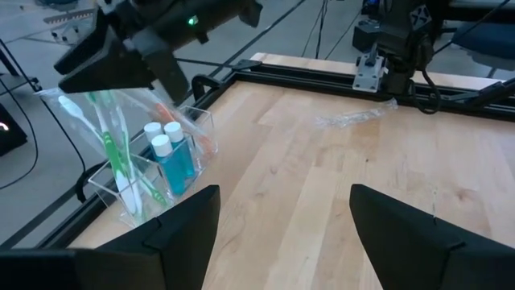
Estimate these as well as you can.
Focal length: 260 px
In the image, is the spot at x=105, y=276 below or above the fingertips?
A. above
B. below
B.
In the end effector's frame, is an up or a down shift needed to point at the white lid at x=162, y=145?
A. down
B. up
A.
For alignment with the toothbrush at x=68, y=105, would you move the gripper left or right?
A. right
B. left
B.
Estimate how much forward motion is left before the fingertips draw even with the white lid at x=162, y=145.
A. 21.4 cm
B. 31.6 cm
A.
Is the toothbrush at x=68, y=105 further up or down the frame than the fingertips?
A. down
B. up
B.
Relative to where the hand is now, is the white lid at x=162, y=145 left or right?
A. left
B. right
A.
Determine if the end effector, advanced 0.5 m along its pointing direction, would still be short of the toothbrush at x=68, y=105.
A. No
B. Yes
A.
